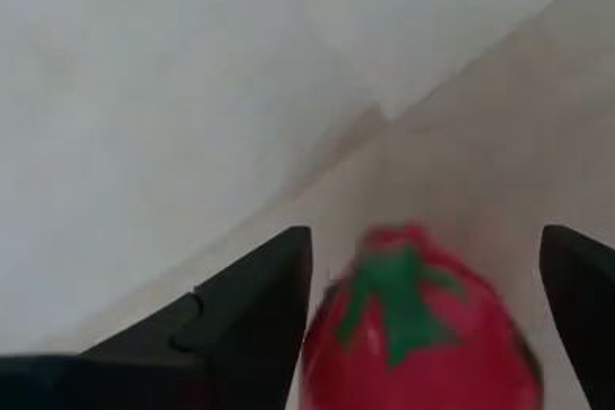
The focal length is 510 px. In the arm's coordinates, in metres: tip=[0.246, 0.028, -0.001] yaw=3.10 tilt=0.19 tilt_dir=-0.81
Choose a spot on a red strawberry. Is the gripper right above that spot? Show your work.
Red strawberry: pixel (420, 363)
Where the gripper would land: (431, 252)
Error right in the picture ≈ 0.000 m
Error up in the picture ≈ -0.010 m
Picture right, in the arm's axes = (cos(yaw), sin(yaw)) = (cos(3.10), sin(3.10)) = (-0.999, 0.042)
Picture up, in the arm's axes = (-sin(yaw), cos(yaw)) = (-0.042, -0.999)
Move = error right * picture right + error up * picture up = 0.000 * (-0.999, 0.042) + (-0.010) * (-0.042, -0.999) = (0.000, 0.010) m
Target = tip + move = (0.246, 0.028) + (0.000, 0.010) = (0.246, 0.038) m
Distance to move = sqrt(0.000^2 + 0.010^2) = 0.010 m
Lined up (within 0.02 m)? 0.010 < 0.02, so yes
